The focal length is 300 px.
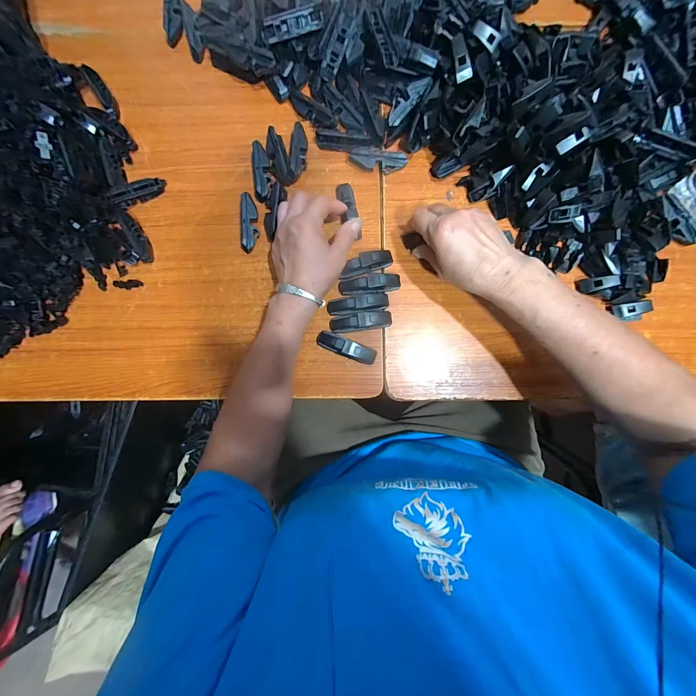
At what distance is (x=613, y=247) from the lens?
376 mm

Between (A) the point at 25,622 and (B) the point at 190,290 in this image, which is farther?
(A) the point at 25,622

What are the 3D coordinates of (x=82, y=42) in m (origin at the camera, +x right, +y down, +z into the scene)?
(-0.377, -0.434, 0.424)

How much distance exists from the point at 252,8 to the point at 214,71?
88 mm

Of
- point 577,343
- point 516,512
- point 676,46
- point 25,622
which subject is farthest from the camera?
point 25,622

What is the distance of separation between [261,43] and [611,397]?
55.5 centimetres

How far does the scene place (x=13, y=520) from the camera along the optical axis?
0.586m

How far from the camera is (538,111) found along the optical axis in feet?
1.090

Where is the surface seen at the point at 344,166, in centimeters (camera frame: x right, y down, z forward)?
(-0.4, -24.4, 40.1)

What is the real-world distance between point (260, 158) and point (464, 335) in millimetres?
350

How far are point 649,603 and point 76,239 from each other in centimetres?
61.0

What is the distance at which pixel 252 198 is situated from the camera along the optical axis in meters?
0.390

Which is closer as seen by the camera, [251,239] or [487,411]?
[251,239]

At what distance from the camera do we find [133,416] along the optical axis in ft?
2.327

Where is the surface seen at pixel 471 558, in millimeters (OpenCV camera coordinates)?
(88, 151, 214)

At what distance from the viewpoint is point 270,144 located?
395mm

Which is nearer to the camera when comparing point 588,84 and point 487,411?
point 588,84

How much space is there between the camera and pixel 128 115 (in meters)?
0.413

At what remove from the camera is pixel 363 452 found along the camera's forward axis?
41.8 cm

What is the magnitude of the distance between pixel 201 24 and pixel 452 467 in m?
0.647

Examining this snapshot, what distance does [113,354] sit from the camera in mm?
393

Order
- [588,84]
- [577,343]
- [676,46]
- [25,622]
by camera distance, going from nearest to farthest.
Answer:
[577,343]
[588,84]
[676,46]
[25,622]

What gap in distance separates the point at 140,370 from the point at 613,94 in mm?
663
